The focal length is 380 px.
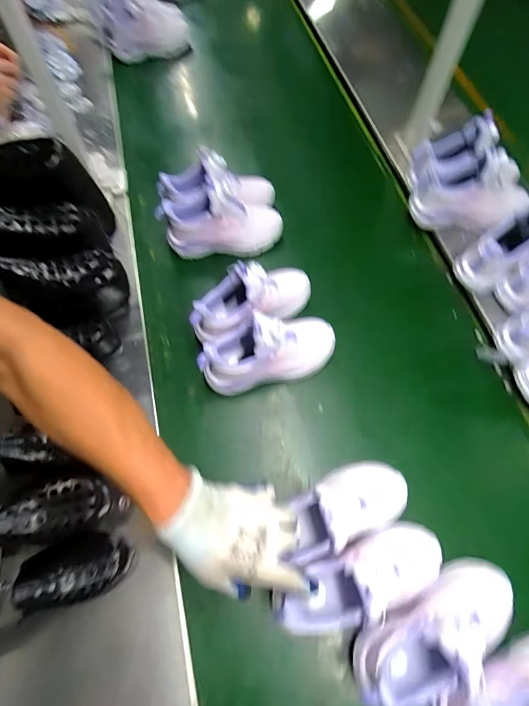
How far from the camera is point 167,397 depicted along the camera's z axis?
611 mm

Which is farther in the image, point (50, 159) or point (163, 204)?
point (163, 204)

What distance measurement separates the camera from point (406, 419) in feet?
2.133

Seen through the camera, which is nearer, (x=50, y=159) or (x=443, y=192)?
(x=50, y=159)

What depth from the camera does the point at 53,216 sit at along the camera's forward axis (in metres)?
0.545

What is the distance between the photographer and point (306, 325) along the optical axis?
624 millimetres

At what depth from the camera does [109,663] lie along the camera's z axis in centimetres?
46.3

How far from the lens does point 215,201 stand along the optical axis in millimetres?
658

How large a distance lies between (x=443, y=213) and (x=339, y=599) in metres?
0.630

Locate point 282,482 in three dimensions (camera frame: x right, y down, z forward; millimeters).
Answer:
(27, 194, 566)

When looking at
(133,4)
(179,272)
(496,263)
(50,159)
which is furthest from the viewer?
(133,4)

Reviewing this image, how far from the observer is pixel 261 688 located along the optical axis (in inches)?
17.91

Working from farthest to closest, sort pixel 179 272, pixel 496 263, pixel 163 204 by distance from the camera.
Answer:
1. pixel 179 272
2. pixel 163 204
3. pixel 496 263

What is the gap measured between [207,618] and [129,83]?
1306 millimetres

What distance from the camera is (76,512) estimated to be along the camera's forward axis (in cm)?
44.4

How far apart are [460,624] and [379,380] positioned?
0.378 m

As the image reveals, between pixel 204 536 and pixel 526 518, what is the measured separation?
49.6 centimetres

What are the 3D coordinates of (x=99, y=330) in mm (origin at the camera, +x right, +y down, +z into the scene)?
(-247, -34, 565)

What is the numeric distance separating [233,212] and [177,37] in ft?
2.732

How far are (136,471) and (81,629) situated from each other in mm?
301

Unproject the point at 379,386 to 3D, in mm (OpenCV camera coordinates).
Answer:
(209, 60, 688)

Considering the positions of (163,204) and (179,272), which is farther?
(179,272)

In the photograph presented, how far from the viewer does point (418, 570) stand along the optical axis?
18.50 inches
